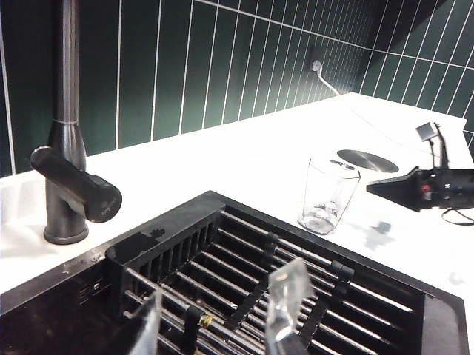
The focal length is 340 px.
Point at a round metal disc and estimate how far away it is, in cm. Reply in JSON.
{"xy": [363, 159], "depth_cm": 93.1}
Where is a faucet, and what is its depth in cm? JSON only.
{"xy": [78, 195], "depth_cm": 31.7}
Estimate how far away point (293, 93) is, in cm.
113.0
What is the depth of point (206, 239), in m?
0.534
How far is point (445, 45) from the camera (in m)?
1.695
